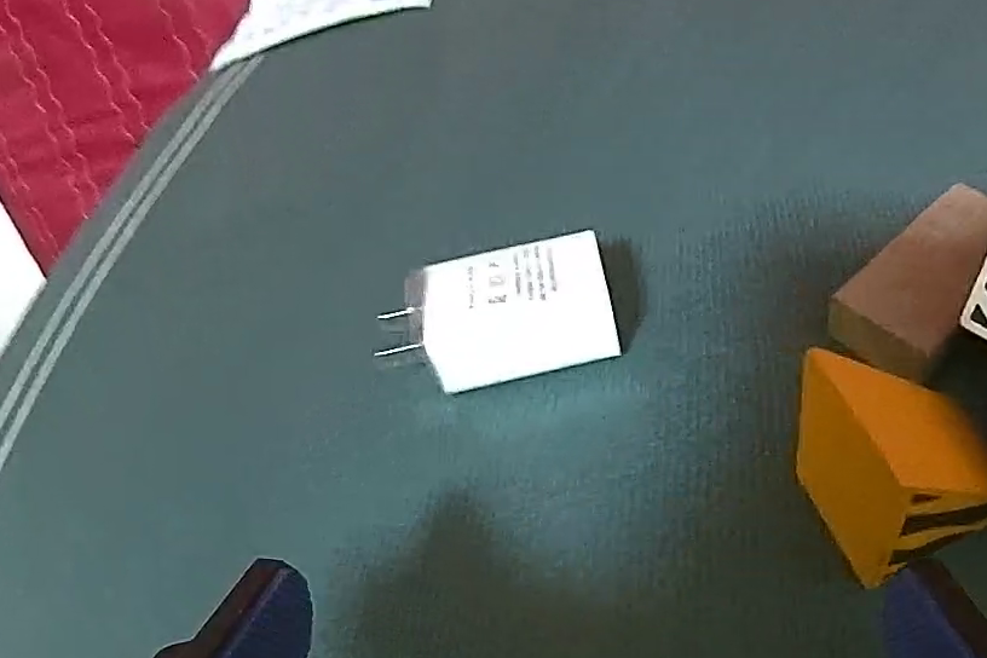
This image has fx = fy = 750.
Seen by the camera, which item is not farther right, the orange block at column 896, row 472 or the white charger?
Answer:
the white charger
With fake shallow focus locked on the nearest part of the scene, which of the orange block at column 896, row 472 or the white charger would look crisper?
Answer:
the orange block
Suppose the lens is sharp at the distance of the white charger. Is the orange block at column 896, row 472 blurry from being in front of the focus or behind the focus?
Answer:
in front of the focus
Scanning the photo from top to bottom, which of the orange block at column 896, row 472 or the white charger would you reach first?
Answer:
the white charger
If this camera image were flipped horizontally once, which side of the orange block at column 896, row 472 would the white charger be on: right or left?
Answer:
right
